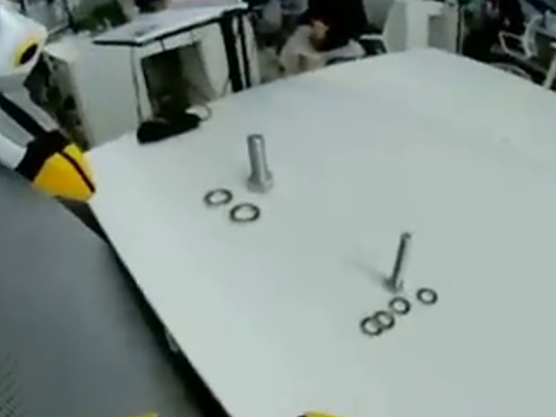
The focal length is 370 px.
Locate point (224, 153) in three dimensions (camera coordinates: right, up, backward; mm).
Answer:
(-77, 82, -533)

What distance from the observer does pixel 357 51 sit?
240.4 cm

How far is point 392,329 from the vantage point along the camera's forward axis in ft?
0.914

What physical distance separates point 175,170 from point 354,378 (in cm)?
37.2

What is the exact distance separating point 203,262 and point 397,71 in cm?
75.5

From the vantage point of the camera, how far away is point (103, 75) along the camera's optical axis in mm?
2017

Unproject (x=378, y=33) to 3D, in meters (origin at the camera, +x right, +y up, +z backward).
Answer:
(0.806, 1.339, -2.517)

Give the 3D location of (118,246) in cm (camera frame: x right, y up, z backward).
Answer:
(-17.6, -4.0, -37.9)

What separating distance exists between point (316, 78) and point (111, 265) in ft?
2.087

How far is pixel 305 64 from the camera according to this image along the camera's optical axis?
2494 mm

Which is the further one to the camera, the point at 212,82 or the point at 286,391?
the point at 212,82

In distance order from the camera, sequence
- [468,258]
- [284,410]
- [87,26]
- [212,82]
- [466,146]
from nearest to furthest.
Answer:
[284,410], [468,258], [466,146], [212,82], [87,26]

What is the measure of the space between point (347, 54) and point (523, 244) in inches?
92.73

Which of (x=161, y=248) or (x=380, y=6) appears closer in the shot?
(x=161, y=248)

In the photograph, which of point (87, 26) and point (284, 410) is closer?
point (284, 410)

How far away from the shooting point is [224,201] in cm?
42.8

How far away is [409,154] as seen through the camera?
50.7 cm

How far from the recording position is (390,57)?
991 millimetres

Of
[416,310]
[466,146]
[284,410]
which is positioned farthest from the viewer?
[466,146]

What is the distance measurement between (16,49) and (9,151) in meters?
0.090

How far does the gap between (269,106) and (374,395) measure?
0.554 metres

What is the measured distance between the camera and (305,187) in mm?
447

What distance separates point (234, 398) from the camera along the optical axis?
0.236m
